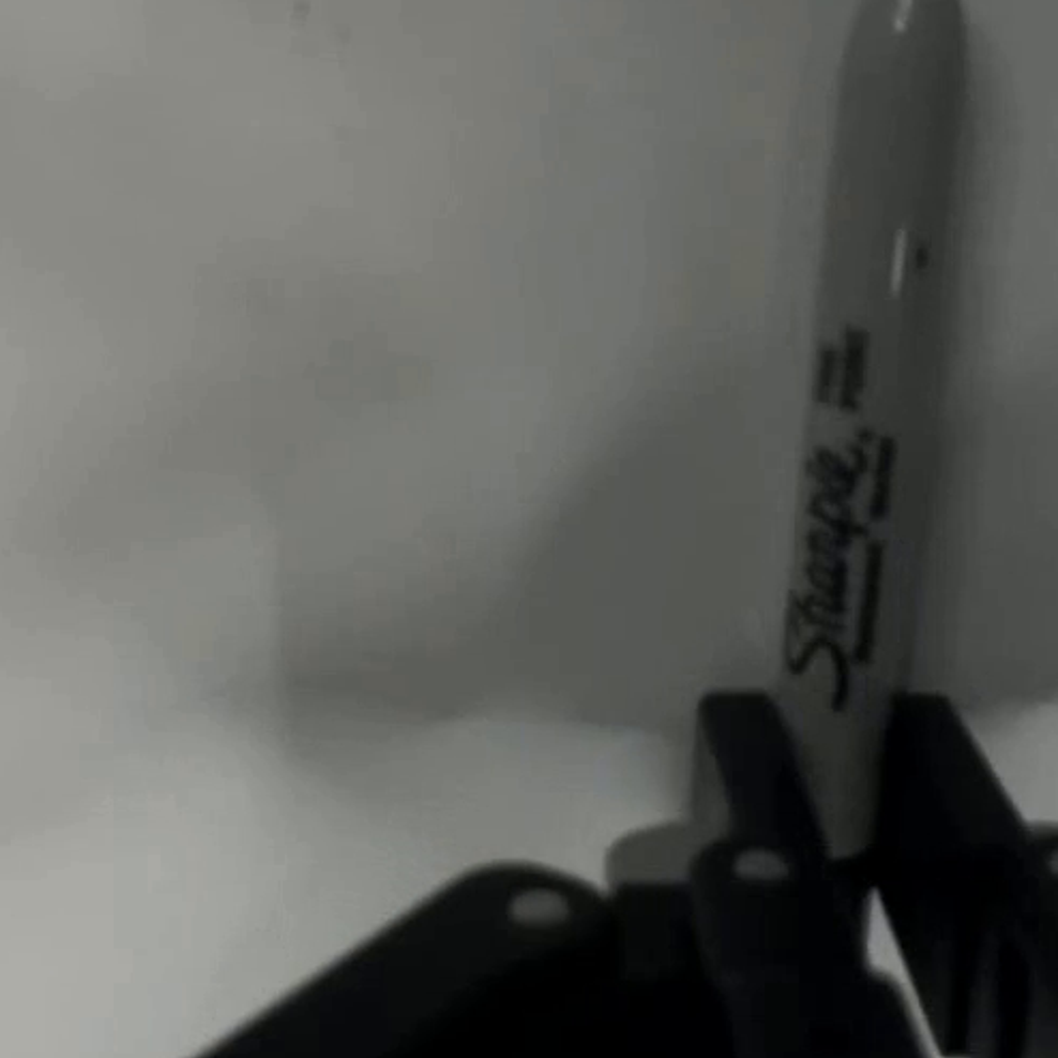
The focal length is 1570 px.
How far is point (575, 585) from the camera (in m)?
0.172
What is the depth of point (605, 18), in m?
0.146
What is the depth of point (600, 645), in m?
0.176
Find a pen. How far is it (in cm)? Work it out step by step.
Position in the image: (872, 444)
Edge pixels: (807, 405), (939, 417)
Apparent size = √((939 − 807)² + (417 − 405)²) = 133 px
Real size ≈ 1.3 cm
Distance = focal length × real size ÷ apparent size = 1570 × 1.3 ÷ 133 = 15.3 cm
